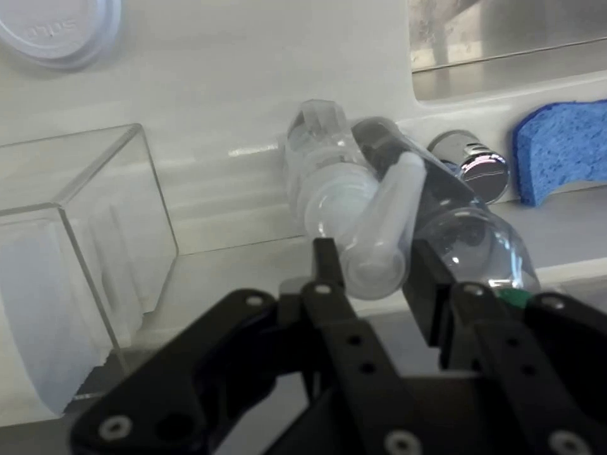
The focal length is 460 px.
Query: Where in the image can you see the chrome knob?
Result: column 471, row 167
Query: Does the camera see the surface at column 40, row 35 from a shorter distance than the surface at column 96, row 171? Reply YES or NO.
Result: NO.
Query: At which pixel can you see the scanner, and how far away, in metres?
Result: No scanner in view, so I can't say.
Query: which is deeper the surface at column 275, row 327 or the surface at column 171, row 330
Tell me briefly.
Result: The surface at column 171, row 330 lies farther out.
